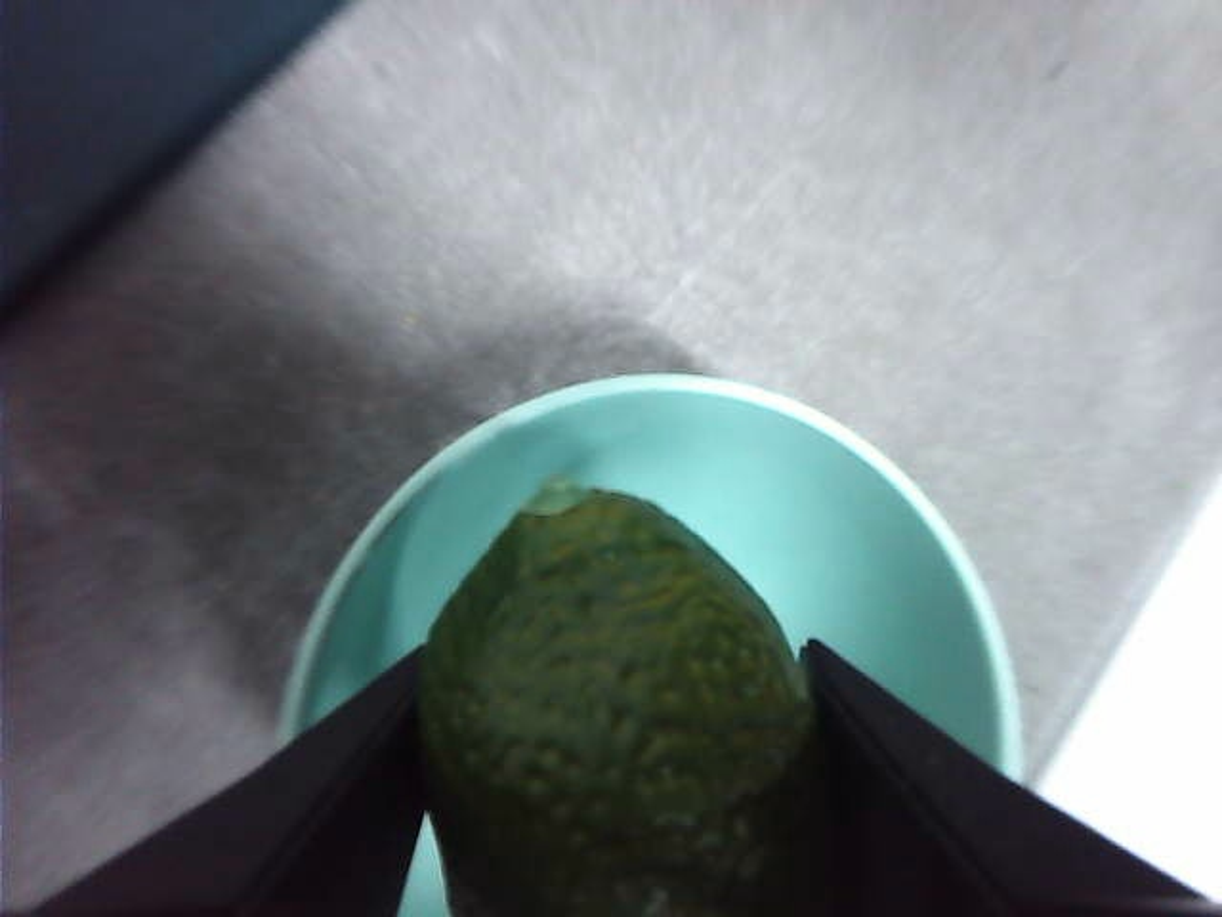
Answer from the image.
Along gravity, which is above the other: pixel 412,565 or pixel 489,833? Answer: pixel 489,833
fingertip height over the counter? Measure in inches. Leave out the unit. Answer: 2.8
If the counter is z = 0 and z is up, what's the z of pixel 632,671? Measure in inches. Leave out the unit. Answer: 4.2
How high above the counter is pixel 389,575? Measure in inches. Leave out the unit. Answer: 1.5
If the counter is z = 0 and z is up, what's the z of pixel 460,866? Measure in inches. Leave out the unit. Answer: 3.9
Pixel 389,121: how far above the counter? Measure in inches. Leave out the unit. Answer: 0.0
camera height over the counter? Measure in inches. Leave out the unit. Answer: 7.6
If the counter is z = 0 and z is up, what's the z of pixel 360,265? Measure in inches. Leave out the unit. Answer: 0.0
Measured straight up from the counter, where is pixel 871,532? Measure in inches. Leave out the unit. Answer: 1.8
